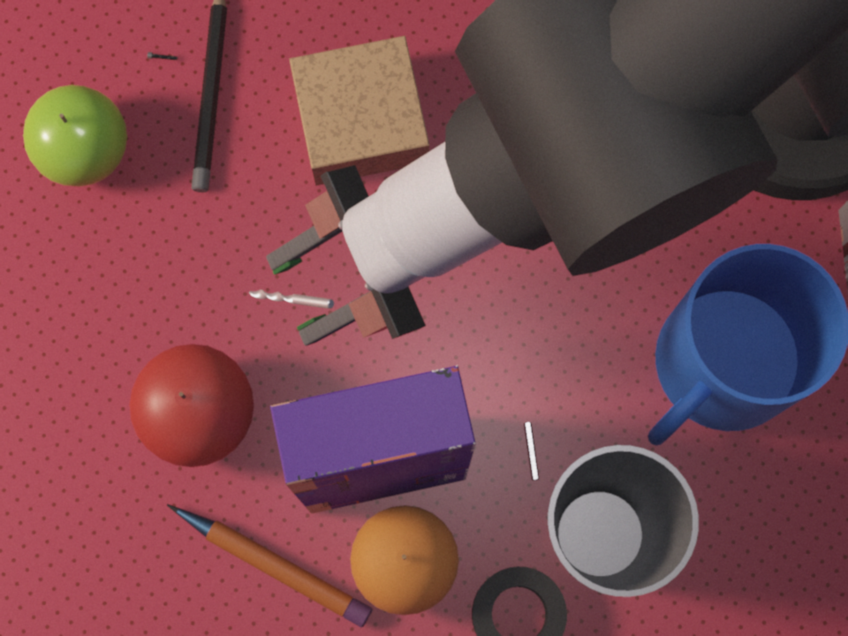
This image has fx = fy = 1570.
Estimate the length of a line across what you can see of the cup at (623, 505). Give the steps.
True size ≈ 7.8 cm
Endpoints: (623, 445), (623, 595)
Apparent size = 595 - 445 = 150 px
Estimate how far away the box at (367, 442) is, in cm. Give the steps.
True size ≈ 9.3 cm
Endpoints: (282, 461), (470, 420)
Apparent size = sqrt((470 - 282)^2 + (461 - 420)^2) = 192 px
Distance = focal length * true size / apparent size = 1570 * 9.3 / 192 = 76.0 cm
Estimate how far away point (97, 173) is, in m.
0.94
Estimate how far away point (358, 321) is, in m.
0.82
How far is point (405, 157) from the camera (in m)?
0.95
